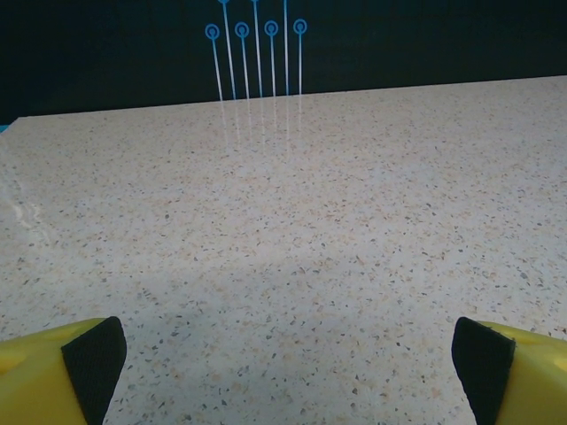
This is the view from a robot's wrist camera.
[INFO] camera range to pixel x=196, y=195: 30.0 cm
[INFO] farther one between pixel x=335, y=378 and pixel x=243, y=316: Pixel x=243, y=316
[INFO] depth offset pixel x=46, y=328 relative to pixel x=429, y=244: -4.5 cm
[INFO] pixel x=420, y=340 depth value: 18.7 cm
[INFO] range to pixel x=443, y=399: 16.3 cm
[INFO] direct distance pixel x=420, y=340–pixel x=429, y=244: 7.9 cm
